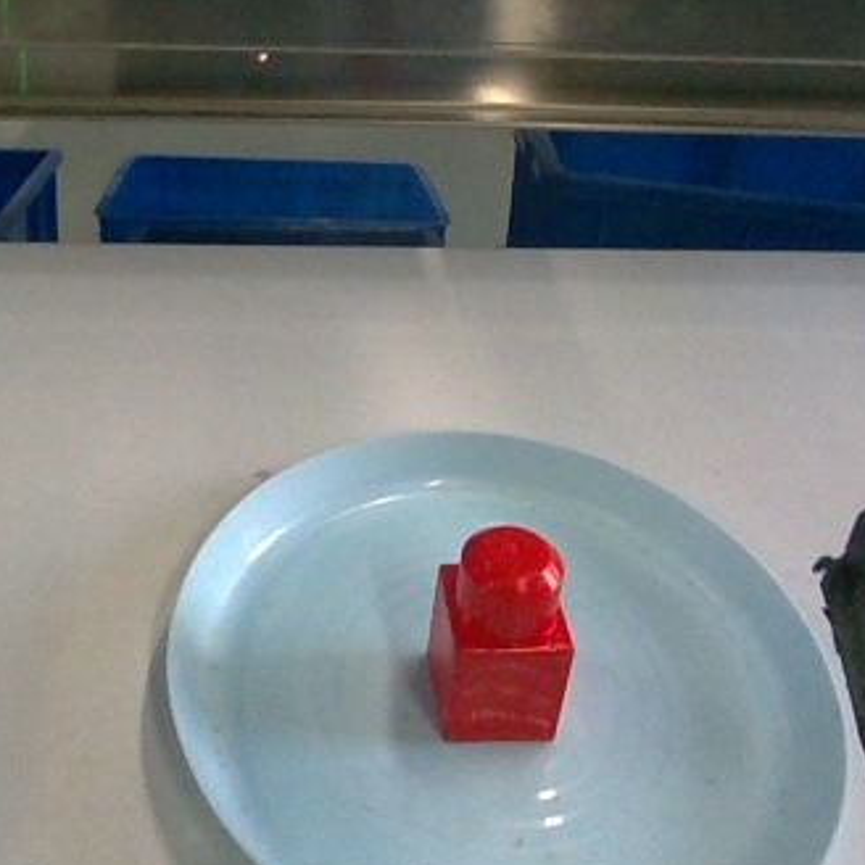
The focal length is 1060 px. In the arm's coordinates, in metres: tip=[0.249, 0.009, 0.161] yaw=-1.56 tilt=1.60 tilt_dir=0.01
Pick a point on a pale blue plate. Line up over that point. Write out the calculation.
Pale blue plate: pixel (283, 668)
Where the gripper would land: below the image
Error right in the image ≈ -0.014 m
Error up in the image ≈ 0.145 m
Image right, in the arm's axes = (cos(yaw), sin(yaw)) = (cos(-1.56), sin(-1.56)) = (0.011, -1.000)
Image up, in the arm's axes = (-sin(yaw), cos(yaw)) = (1.000, 0.011)
Move = error right · image right + error up · image up = -0.014 · (0.011, -1.000) + 0.145 · (1.000, 0.011) = (0.145, 0.016) m
Target = tip + move = (0.249, 0.009) + (0.145, 0.016) = (0.394, 0.025) m
Distance to move = √(0.145² + 0.016²) = 0.146 m
Lined up to begin with (within 0.02 m)? 0.146 ≥ 0.02, so no
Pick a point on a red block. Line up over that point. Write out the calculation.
Red block: pixel (499, 639)
Where the gripper would land: below the image
Error right in the image ≈ 0.042 m
Error up in the image ≈ 0.125 m
Image right, in the arm's axes = (cos(yaw), sin(yaw)) = (cos(-1.56), sin(-1.56)) = (0.011, -1.000)
Image up, in the arm's axes = (-sin(yaw), cos(yaw)) = (1.000, 0.011)
Move = error right · image right + error up · image up = 0.042 · (0.011, -1.000) + 0.125 · (1.000, 0.011) = (0.125, -0.041) m
Target = tip + move = (0.249, 0.009) + (0.125, -0.041) = (0.374, -0.032) m
Distance to move = √(0.125² + (-0.041)²) = 0.132 m
Lined up to begin with (within 0.02 m)? 0.132 ≥ 0.02, so no
